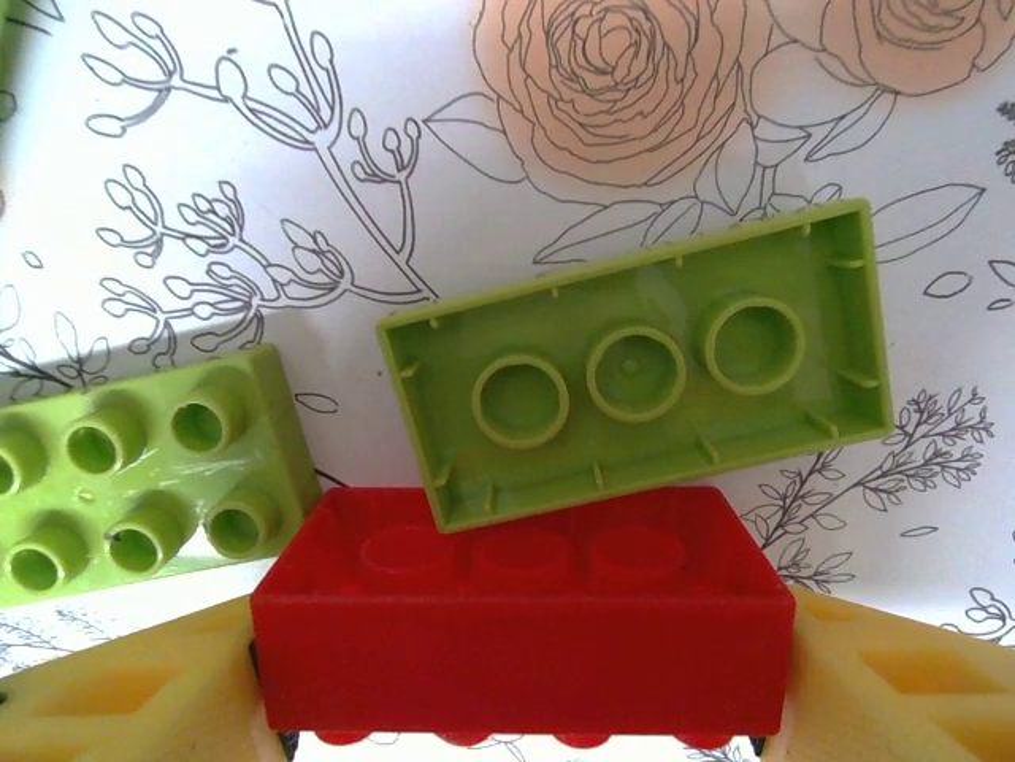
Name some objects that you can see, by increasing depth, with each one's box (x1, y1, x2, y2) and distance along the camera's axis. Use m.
1. green toy brick: [377, 200, 893, 532]; 0.084 m
2. green toy brick: [0, 344, 320, 606]; 0.091 m

